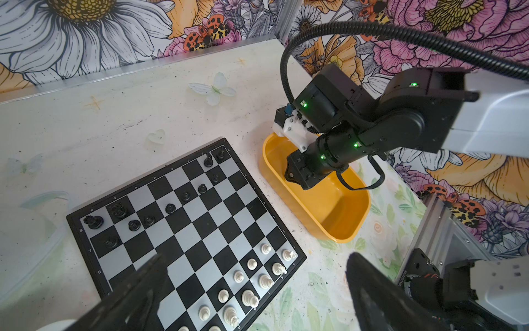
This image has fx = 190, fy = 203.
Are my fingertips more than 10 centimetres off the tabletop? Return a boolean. True.
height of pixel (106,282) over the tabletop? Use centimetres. 1.7
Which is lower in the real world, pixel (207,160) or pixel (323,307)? pixel (323,307)
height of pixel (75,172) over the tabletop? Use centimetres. 0.0
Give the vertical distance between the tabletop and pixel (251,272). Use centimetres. 1.8
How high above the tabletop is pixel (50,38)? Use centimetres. 6.7
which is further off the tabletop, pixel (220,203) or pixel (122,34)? pixel (122,34)
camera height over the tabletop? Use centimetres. 37.1
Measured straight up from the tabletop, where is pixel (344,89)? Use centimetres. 24.4
